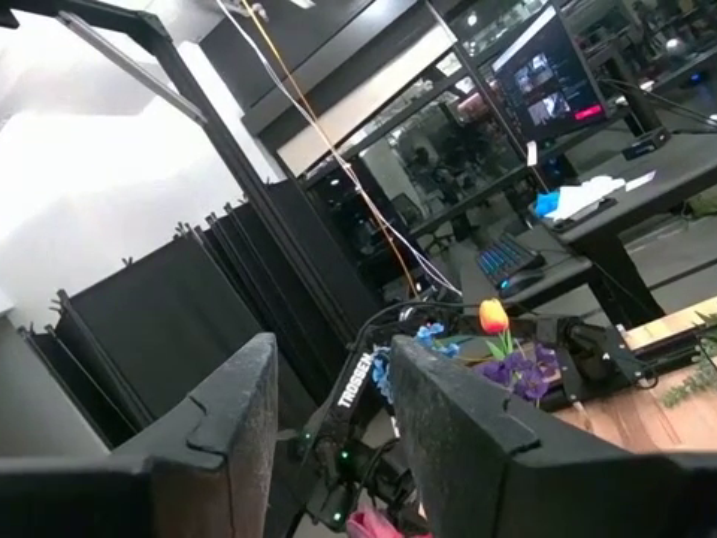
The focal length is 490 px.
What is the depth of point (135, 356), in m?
2.511
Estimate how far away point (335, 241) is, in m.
3.714
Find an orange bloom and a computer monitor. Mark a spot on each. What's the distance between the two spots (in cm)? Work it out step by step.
Orange bloom: at (492, 316), depth ≈ 64.5 cm
Computer monitor: at (556, 103), depth ≈ 134.4 cm
Offset in the image plane ≈ 70.4 cm
Depth offset = 134.4 - 64.5 = 69.9 cm
Straight-line distance = sqrt(offset in the image plane^2 + depth offset^2) = sqrt(70.4^2 + 69.9^2) = 99.2 cm
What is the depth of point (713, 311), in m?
0.839
